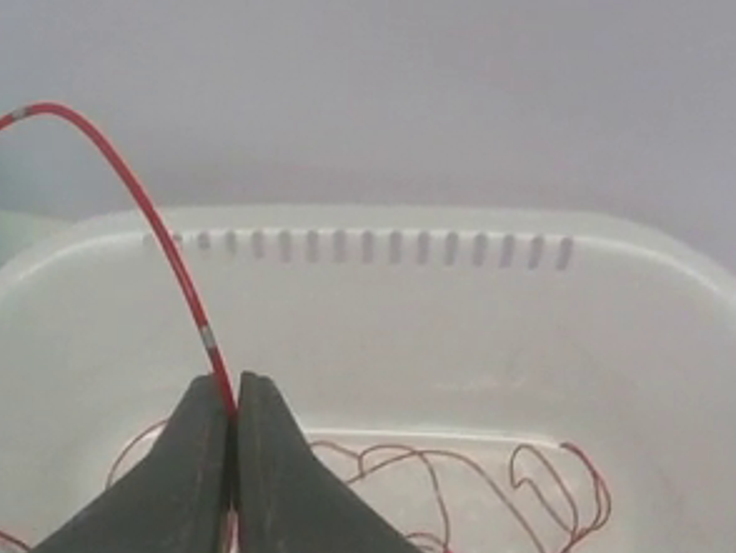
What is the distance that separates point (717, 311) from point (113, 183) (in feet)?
1.079

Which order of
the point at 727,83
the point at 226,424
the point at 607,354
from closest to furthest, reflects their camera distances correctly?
1. the point at 226,424
2. the point at 727,83
3. the point at 607,354

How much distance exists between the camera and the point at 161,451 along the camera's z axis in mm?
110

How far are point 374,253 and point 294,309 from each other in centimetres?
5.1

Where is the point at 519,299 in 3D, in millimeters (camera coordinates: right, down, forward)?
(67, 10, 454)

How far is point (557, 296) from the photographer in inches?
17.68

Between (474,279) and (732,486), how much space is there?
134 millimetres

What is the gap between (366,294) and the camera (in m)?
0.456

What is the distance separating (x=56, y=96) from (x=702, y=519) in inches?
14.61

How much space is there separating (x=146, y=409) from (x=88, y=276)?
10.8 centimetres

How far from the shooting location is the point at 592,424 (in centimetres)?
49.1

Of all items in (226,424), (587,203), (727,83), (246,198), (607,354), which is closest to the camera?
(226,424)

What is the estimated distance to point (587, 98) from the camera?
0.438 metres

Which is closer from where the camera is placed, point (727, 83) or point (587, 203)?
point (727, 83)

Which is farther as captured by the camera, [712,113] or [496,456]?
[496,456]

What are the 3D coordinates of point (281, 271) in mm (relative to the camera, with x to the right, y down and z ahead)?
(-40, -2, 445)

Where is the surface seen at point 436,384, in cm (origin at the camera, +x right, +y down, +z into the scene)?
(3.3, 5.5, 50.0)

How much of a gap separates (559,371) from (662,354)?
54mm

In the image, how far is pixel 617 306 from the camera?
0.443m

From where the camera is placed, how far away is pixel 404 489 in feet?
1.661

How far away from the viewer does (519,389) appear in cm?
49.6

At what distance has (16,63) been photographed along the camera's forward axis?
485mm

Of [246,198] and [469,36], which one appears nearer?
[469,36]
